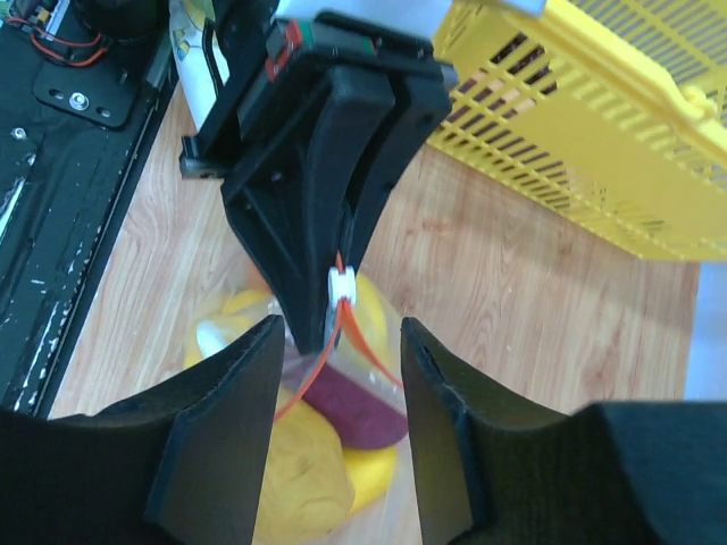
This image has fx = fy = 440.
Prompt: what's the gap in depth from point (x=245, y=447) to point (x=675, y=144)
Answer in metres. No need to be exact.
Response: 0.21

Prompt: So how far away from us is point (x=210, y=509) in this picture? Answer in metres. No need to be exact.
Response: 0.08

Prompt: Depth reading at point (x=236, y=64)? Answer in metres. No need to be exact.
Response: 0.15

Prompt: depth from camera for point (x=335, y=269)
Answer in metres. No need to be exact.
Response: 0.18

Prompt: What's the distance from my viewpoint to point (x=345, y=416)? Answer in metres. No need to be exact.
Response: 0.25

Prompt: What's the depth of point (x=709, y=109) in this frame? Answer in metres. No need to be exact.
Response: 0.27

